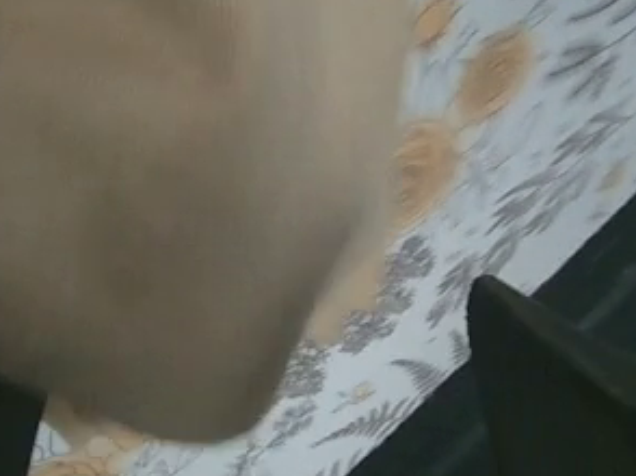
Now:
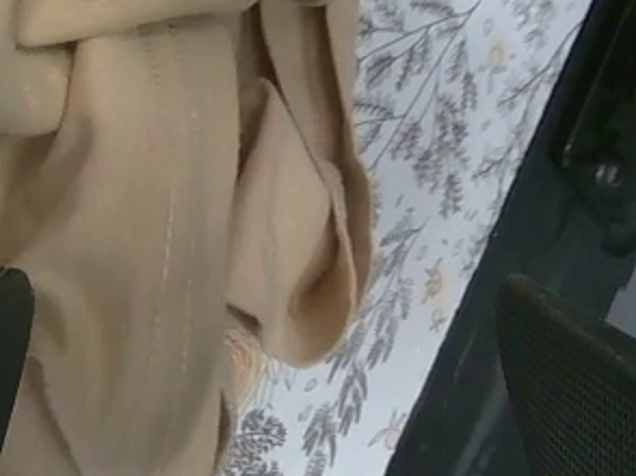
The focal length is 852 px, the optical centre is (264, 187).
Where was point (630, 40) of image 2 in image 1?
out of view
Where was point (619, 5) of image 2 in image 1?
out of view
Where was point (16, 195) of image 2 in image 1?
moved
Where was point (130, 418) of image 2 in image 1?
moved
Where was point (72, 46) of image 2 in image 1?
moved
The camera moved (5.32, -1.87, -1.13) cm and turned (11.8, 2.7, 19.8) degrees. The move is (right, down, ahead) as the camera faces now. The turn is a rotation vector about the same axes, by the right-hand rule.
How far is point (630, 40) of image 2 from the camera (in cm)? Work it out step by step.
Same point in image 1: out of view, so can't triangulate
Depth ≈ 39.9 cm
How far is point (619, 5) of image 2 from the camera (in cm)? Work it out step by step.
Same point in image 1: out of view, so can't triangulate
Depth ≈ 39.7 cm
